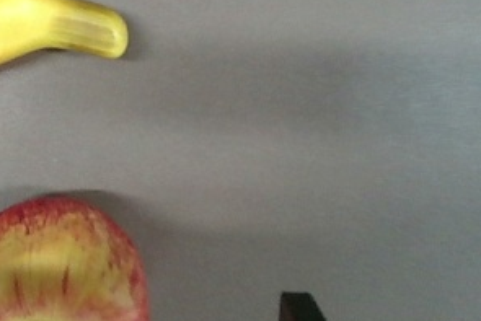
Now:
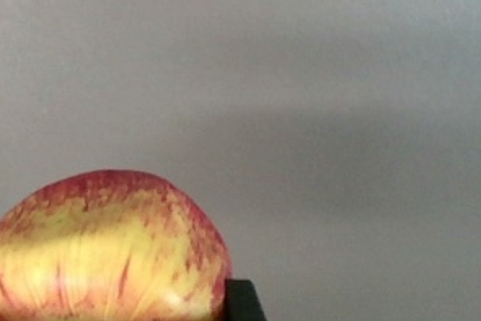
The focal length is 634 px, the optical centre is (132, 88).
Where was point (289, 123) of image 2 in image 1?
out of view
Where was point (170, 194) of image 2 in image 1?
moved
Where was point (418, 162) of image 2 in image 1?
out of view
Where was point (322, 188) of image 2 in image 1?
out of view
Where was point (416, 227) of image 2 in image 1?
out of view
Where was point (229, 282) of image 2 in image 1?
on the gripper
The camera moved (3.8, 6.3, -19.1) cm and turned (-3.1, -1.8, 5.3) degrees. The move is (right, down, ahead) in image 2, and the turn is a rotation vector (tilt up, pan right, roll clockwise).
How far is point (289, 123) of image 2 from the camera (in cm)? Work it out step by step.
In image 1: out of view, so can't triangulate
Depth ≈ 44.0 cm
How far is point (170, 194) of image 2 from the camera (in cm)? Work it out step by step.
In image 1: it moved, so can't triangulate
Depth ≈ 15.5 cm
